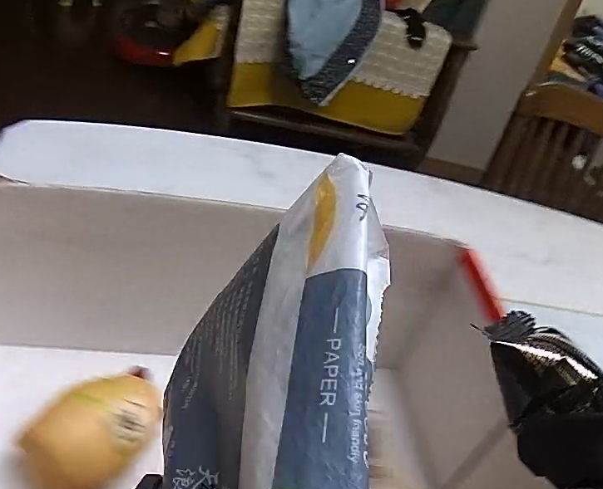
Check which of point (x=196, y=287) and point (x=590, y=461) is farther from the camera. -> Point (x=196, y=287)
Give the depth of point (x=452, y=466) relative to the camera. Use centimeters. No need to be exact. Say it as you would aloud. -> Thirty-three centimetres
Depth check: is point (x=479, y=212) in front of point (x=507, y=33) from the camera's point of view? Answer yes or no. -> Yes
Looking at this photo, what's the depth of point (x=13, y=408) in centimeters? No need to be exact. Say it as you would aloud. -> Twenty-nine centimetres
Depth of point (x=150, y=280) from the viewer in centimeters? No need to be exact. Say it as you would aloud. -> Thirty-two centimetres
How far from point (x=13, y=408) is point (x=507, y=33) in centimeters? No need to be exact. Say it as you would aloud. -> Two hundred twenty centimetres
